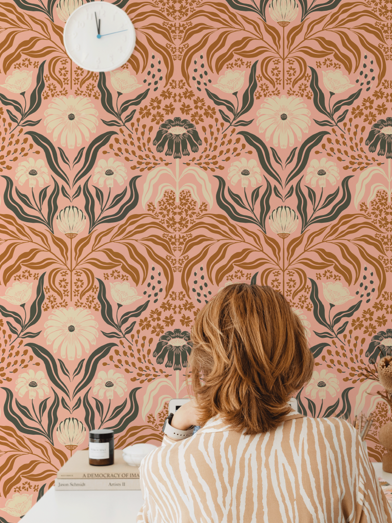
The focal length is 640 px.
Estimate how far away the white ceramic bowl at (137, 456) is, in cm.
175.4
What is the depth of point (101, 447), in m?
1.775
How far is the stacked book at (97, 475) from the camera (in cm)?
170.7
